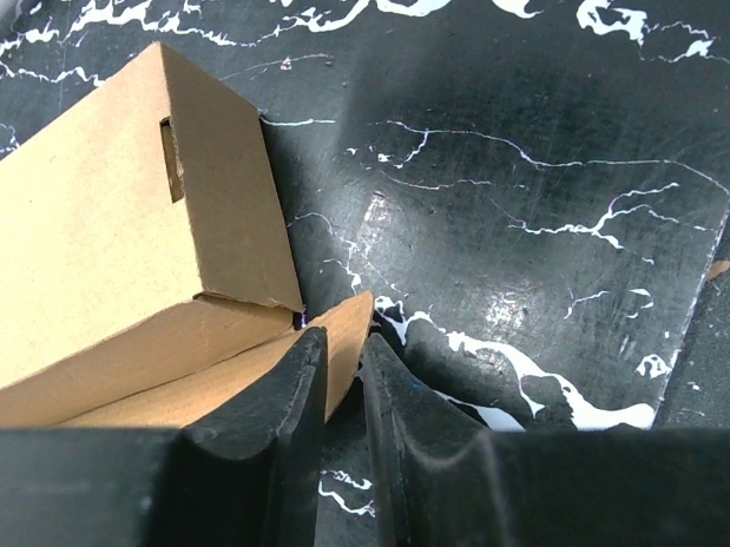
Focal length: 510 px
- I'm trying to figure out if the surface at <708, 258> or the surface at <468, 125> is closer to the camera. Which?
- the surface at <708, 258>
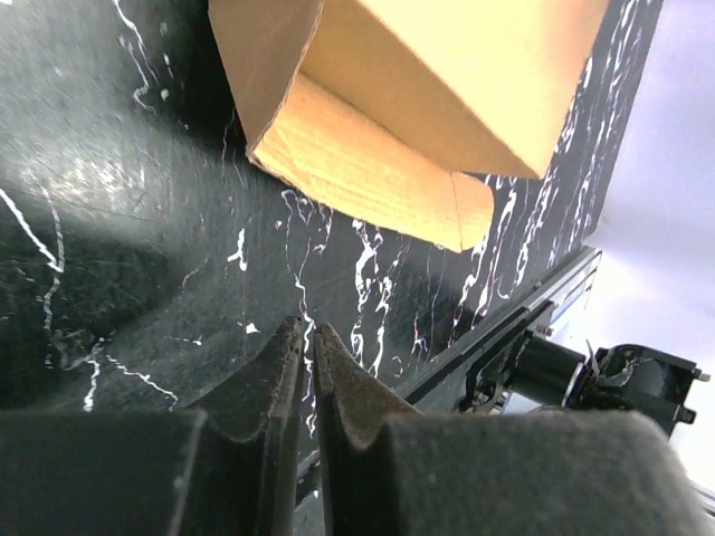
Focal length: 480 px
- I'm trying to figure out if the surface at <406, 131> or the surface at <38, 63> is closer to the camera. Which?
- the surface at <38, 63>
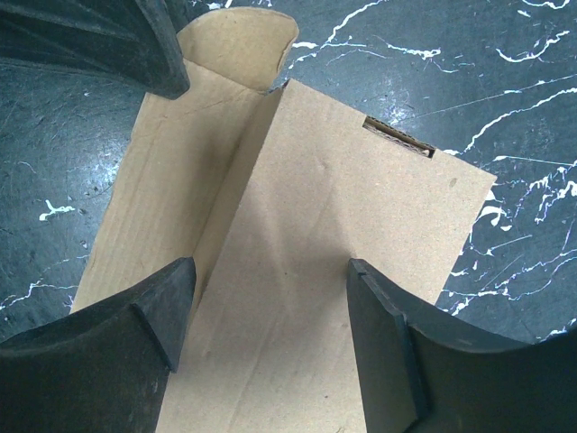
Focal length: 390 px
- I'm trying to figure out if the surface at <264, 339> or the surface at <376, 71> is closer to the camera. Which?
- the surface at <264, 339>
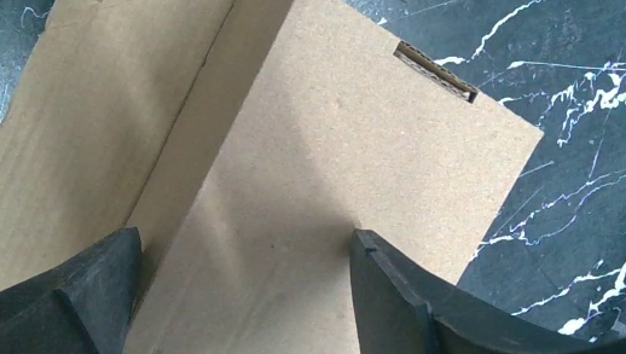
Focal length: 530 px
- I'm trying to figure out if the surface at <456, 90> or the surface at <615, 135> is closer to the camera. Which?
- the surface at <456, 90>
